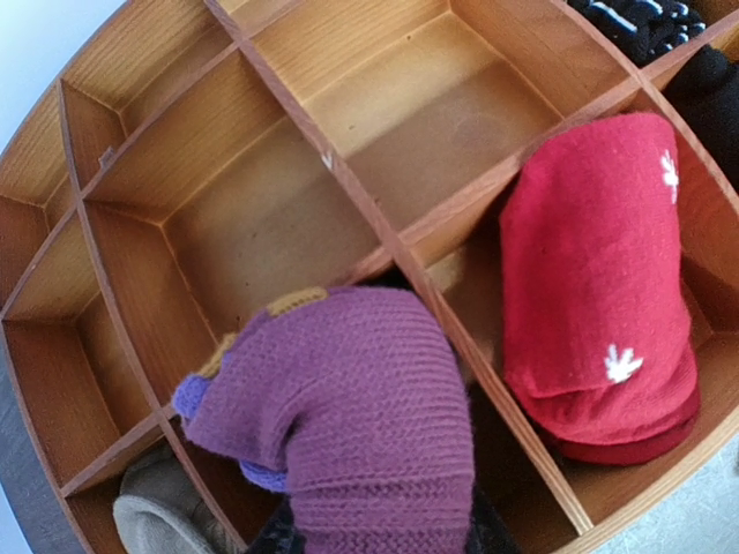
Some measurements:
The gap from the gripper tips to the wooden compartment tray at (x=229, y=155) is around 5.3 inches.
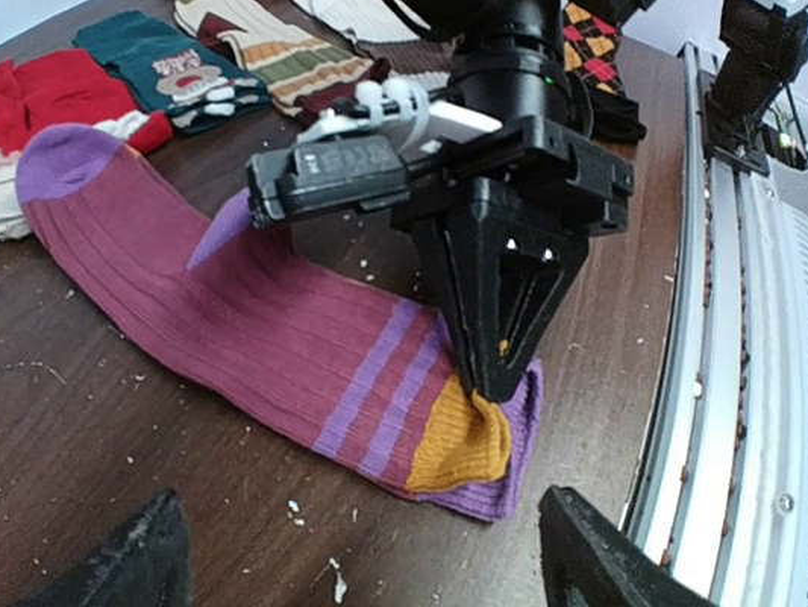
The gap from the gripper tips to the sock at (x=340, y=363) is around 4.7 inches.
